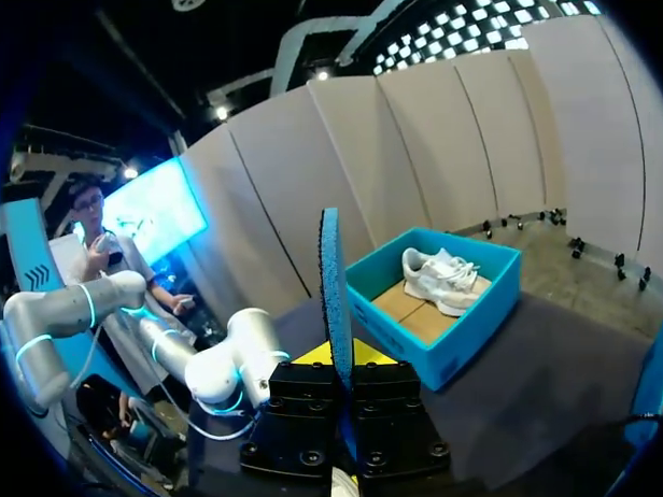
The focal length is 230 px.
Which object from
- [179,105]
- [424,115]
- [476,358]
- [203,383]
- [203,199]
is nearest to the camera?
[203,383]

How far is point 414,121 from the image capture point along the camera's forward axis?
178.3cm

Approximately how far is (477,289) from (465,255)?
11.0 cm

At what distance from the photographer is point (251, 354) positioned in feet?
1.11

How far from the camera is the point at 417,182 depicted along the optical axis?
2.07m

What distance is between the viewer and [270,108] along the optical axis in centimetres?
146.0

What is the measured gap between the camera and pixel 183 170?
1407 mm

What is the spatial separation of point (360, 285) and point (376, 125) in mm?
1632

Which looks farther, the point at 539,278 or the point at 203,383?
the point at 539,278

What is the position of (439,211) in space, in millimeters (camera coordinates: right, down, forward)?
(1107, -392, 2130)

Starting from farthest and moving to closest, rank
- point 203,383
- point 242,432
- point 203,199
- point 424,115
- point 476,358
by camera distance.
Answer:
point 424,115, point 203,199, point 242,432, point 476,358, point 203,383

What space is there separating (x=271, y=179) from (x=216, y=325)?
1403mm

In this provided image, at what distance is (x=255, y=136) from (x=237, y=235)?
793mm

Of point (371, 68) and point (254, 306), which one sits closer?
point (254, 306)

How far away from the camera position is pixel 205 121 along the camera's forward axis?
4.21 meters

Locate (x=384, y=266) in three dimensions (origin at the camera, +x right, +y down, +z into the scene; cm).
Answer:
(15.9, 5.3, 66.3)

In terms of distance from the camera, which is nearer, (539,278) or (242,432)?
(242,432)

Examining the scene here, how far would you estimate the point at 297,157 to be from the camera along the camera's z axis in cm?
159.9

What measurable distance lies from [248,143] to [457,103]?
1.90 metres

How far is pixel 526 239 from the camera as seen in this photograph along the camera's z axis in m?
1.59

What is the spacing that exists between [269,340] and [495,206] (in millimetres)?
2498

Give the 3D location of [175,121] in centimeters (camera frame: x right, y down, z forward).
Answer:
(-386.4, -314.4, 393.0)

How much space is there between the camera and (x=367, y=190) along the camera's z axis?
1762 millimetres
